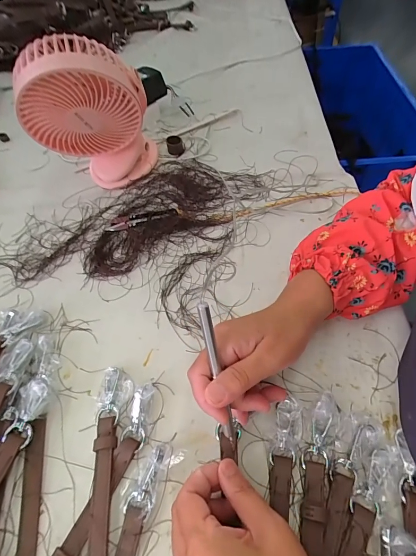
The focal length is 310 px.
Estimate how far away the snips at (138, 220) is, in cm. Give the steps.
Opposite edges: (105, 228), (178, 210)
True size ≈ 10.5 cm
Size in pixels = √((178 - 105)² + (228 - 210)²) = 75 px
Distance = focal length × true size / size in pixels = 310 × 10.5 / 75 = 43.4 cm
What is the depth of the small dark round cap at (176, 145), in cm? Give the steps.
Opposite edges: (175, 135), (175, 156)
True size ≈ 3.4 cm
Size in pixels = 156 - 135 = 21 px
Distance = focal length × true size / size in pixels = 310 × 3.4 / 21 = 50.2 cm
